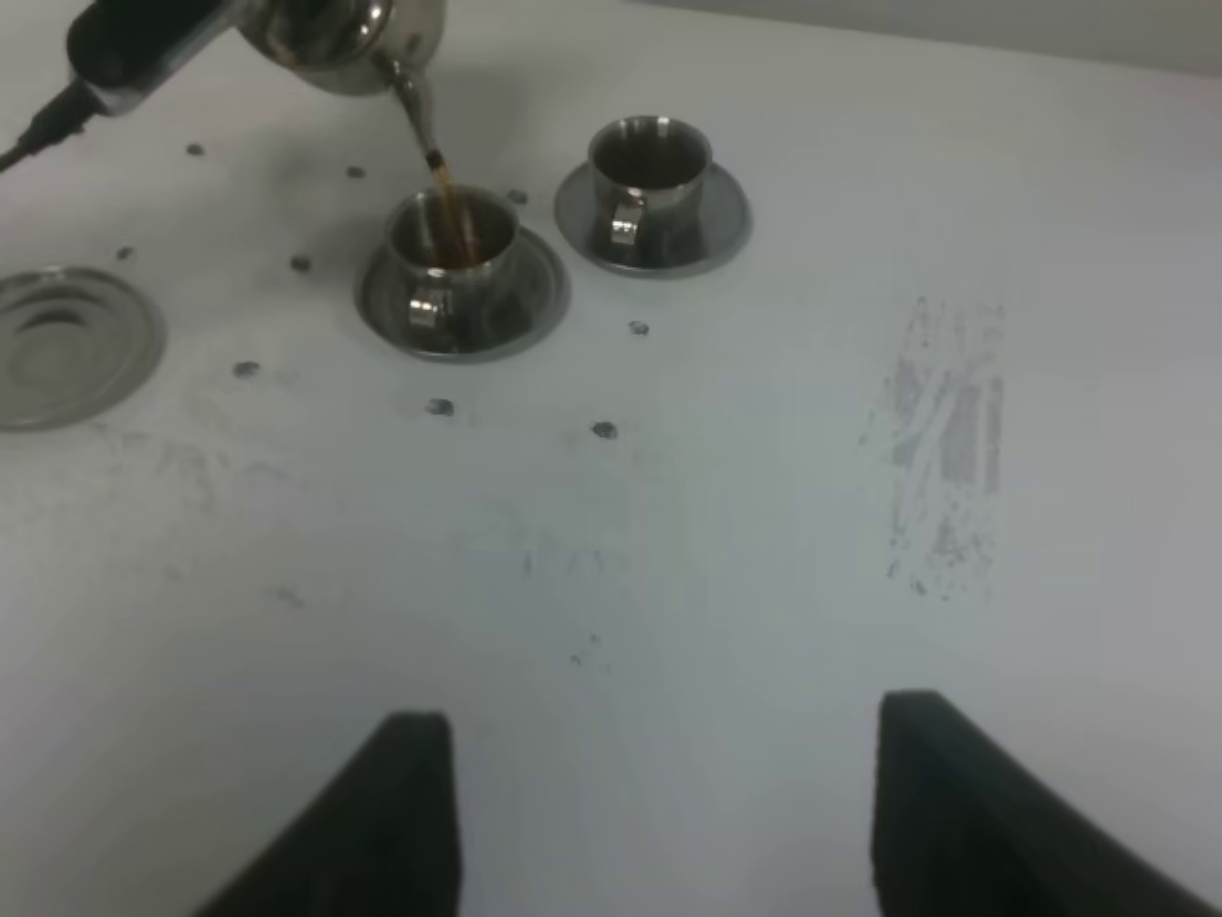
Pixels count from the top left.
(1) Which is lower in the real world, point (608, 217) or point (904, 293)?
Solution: point (904, 293)
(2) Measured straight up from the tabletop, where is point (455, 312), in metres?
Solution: 0.020 m
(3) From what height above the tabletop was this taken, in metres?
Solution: 0.350 m
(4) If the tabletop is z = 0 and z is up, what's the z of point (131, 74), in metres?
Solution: 0.147 m
